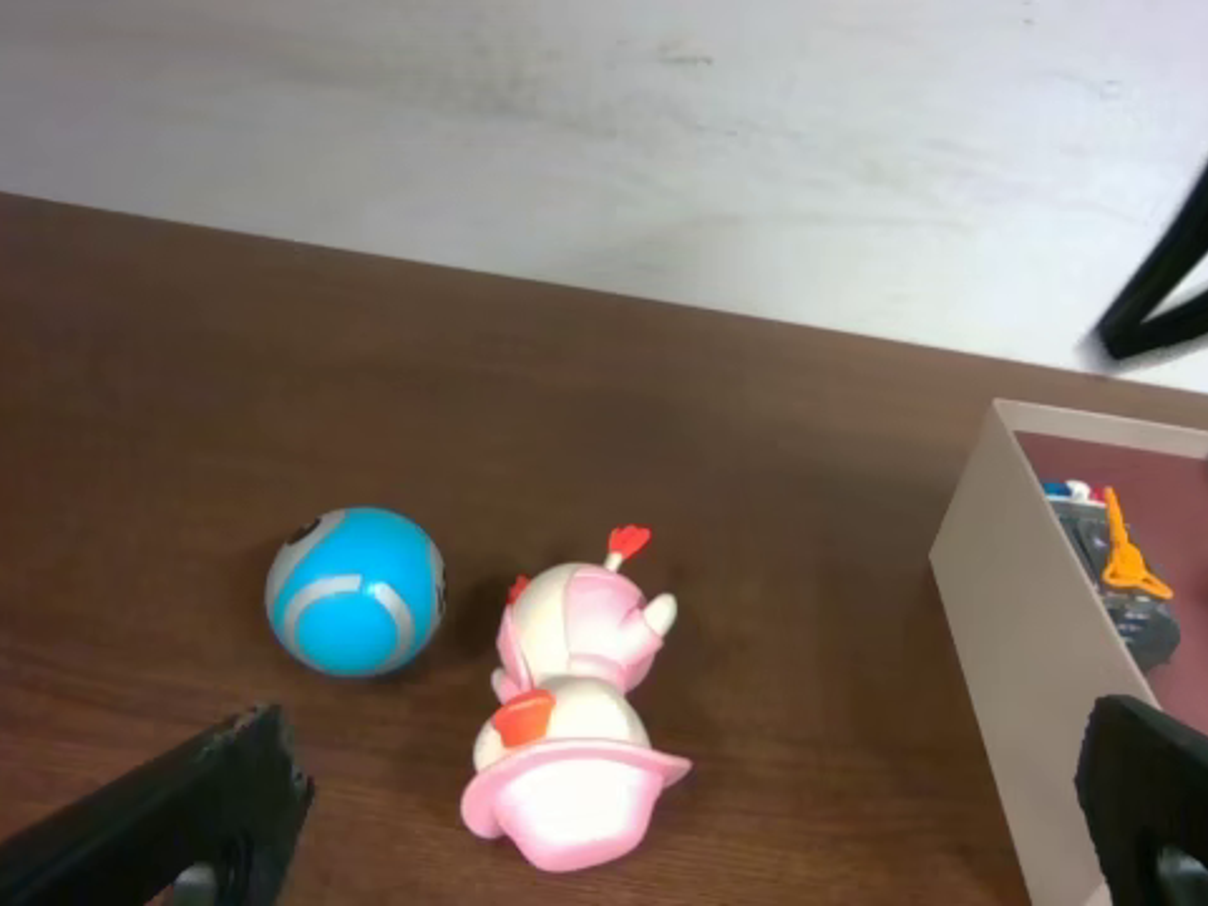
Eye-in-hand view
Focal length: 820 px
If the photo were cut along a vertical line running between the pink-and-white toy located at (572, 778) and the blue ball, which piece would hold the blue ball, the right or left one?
Left
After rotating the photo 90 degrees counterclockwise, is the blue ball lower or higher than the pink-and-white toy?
Lower
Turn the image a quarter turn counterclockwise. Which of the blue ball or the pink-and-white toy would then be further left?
The blue ball
